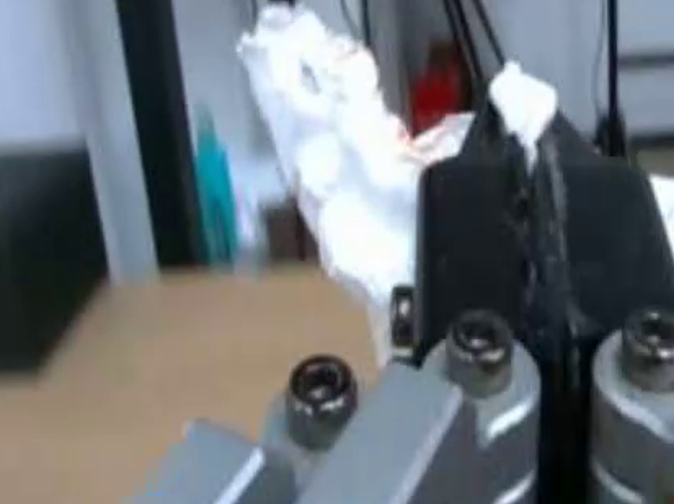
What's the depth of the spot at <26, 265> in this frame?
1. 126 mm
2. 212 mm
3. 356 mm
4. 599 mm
4. 599 mm
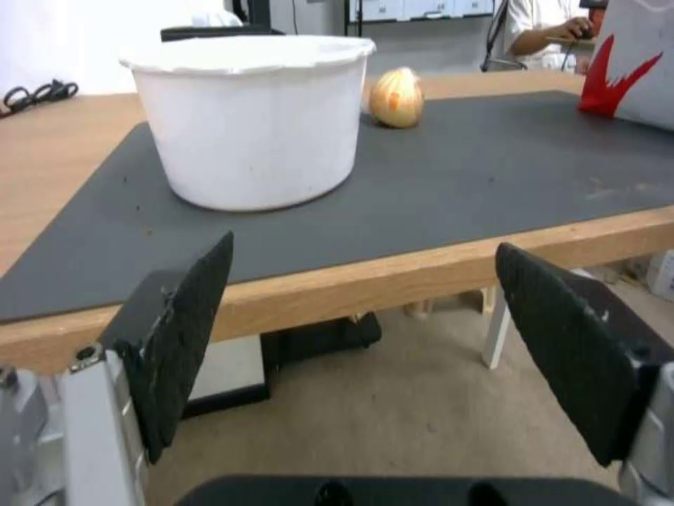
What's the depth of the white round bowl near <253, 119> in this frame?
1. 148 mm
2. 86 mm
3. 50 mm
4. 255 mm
4. 255 mm
